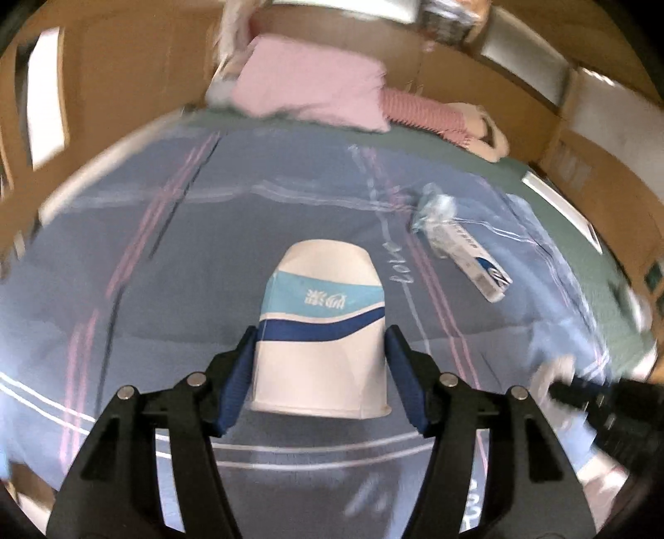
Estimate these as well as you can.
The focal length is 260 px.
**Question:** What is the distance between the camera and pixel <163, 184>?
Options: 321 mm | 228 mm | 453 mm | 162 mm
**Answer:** 321 mm

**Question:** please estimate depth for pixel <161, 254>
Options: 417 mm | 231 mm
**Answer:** 231 mm

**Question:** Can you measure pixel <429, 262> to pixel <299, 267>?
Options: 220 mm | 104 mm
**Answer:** 220 mm

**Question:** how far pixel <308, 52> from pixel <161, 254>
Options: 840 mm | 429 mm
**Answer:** 840 mm

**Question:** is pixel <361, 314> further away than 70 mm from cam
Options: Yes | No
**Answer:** Yes

